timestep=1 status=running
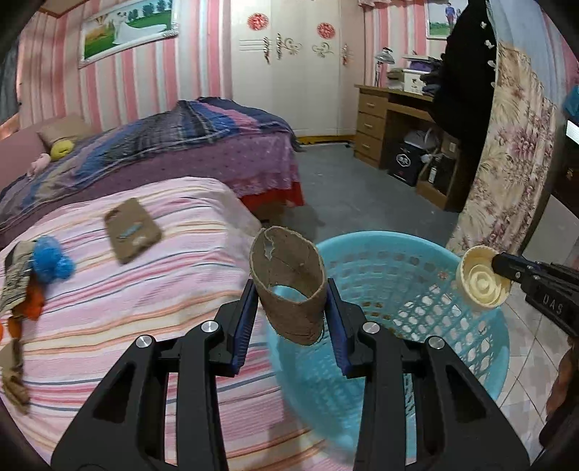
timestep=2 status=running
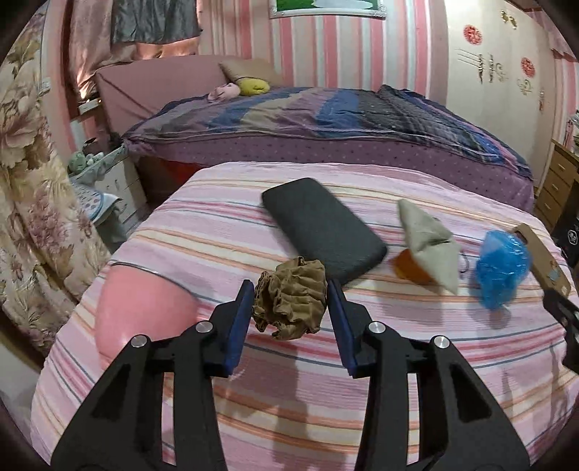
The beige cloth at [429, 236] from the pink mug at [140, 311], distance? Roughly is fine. Straight line: 9in.
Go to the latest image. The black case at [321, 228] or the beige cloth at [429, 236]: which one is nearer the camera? That's the beige cloth.
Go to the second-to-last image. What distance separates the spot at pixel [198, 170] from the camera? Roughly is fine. Roughly 31in.
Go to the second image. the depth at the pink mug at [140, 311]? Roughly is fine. About 4in.
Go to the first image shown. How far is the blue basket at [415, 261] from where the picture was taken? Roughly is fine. Depth: 10in.
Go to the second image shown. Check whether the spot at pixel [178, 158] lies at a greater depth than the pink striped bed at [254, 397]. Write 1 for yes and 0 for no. 1
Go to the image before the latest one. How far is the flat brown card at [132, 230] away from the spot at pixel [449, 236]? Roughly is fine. Just about 55in.
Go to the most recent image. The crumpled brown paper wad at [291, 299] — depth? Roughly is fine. Maybe 4in.
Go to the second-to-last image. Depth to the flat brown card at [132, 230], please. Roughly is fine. Estimated at 10in.
